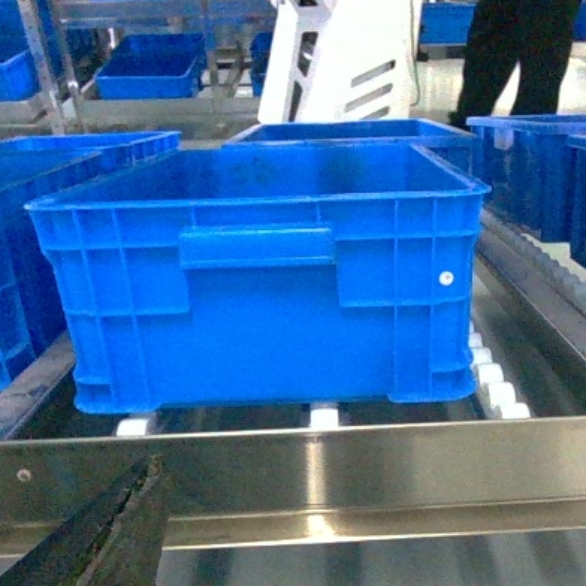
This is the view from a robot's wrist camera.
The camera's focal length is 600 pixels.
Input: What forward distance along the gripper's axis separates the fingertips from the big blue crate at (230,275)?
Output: 310 mm
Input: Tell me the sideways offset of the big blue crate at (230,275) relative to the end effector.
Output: 101 mm to the left
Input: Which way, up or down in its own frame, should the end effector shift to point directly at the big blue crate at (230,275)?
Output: down
